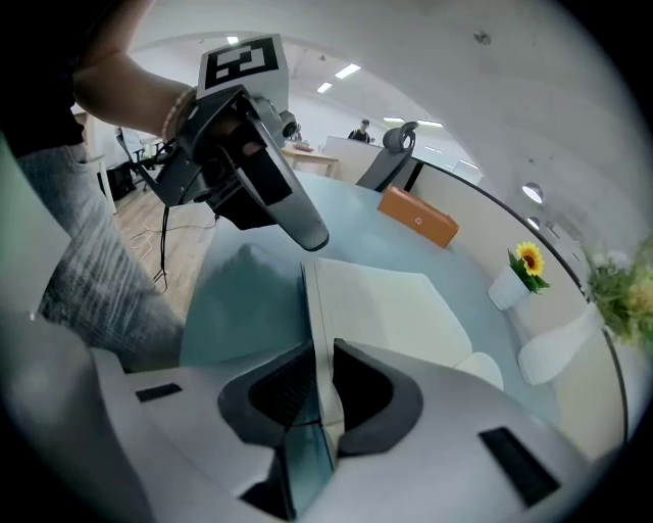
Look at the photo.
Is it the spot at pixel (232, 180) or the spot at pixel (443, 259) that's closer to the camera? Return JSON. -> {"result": "spot at pixel (232, 180)"}
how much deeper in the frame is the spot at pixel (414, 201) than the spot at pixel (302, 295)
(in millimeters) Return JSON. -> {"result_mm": 246}
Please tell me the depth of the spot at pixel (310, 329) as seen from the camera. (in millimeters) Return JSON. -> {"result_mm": 131}
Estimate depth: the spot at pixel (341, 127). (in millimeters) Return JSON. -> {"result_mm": 3949}
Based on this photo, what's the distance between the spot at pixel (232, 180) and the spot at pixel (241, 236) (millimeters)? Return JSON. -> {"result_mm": 82}
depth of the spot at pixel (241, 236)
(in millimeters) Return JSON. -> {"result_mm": 187}
